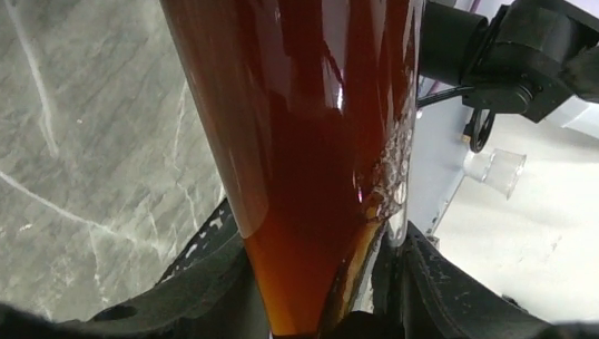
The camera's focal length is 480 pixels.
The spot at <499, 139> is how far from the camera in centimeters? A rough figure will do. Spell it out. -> Ninety-one centimetres.
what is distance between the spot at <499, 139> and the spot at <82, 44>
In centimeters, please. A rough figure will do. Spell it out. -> Eighty-six centimetres.
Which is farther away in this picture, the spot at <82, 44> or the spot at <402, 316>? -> The spot at <82, 44>.
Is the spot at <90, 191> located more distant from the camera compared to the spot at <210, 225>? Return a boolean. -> False
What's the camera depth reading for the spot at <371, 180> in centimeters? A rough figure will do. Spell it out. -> Nine centimetres.
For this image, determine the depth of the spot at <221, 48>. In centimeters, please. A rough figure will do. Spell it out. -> Eight centimetres.
